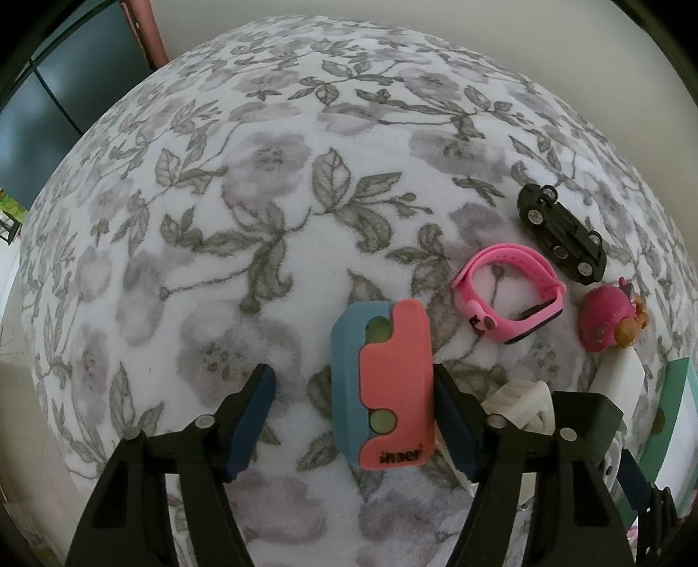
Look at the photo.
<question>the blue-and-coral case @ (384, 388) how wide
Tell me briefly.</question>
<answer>For the blue-and-coral case @ (384, 388), the width is 0.041 metres.</answer>
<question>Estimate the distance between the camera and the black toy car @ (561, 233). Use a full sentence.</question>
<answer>In this image, the depth of the black toy car @ (561, 233) is roughly 0.117 metres.</answer>
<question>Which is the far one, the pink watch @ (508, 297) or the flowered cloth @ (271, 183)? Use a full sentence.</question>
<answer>From the camera's viewpoint, the farther of the pink watch @ (508, 297) and the flowered cloth @ (271, 183) is the flowered cloth.</answer>
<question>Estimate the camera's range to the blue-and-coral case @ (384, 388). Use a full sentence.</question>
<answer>The distance from the camera to the blue-and-coral case @ (384, 388) is 0.100 metres.</answer>
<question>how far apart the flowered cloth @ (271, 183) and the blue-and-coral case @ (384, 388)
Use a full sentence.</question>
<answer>The actual distance between the flowered cloth @ (271, 183) and the blue-and-coral case @ (384, 388) is close to 0.137 metres.</answer>
